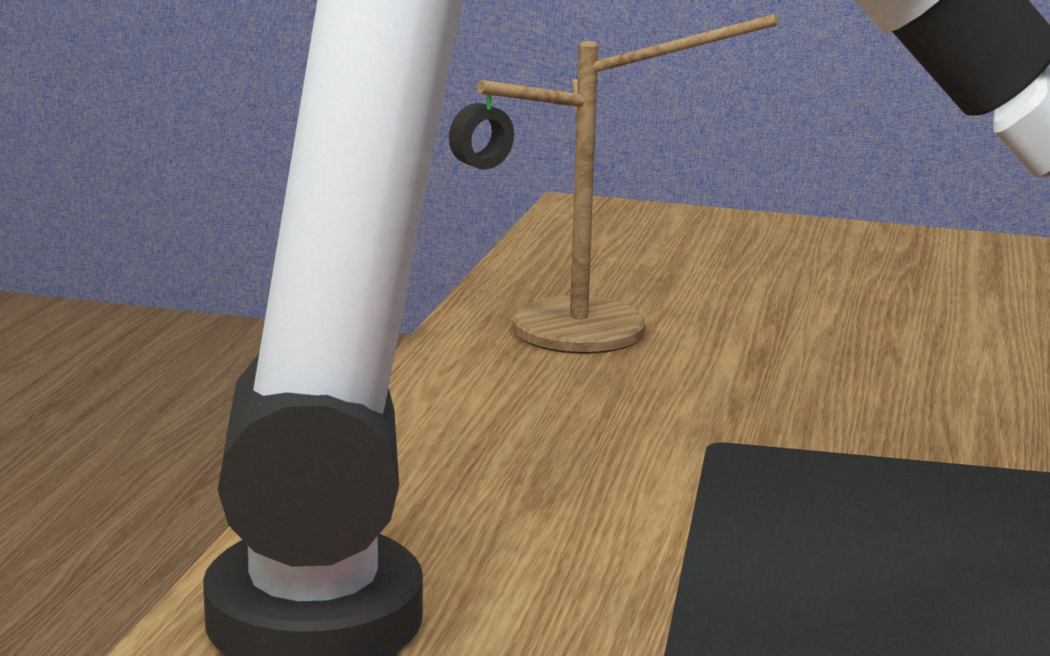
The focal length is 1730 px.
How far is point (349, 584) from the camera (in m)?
0.981
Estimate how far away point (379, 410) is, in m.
0.961
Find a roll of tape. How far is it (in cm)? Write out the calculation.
Position in the image: (466, 129)
Edges: (451, 124), (511, 148)
Size in the image = sqrt((511 - 451)^2 + (148 - 124)^2) = 65 px
True size ≈ 5.5 cm
Distance = focal length * true size / size in the image = 1730 * 5.5 / 65 = 146.4 cm
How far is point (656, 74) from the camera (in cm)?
381.5
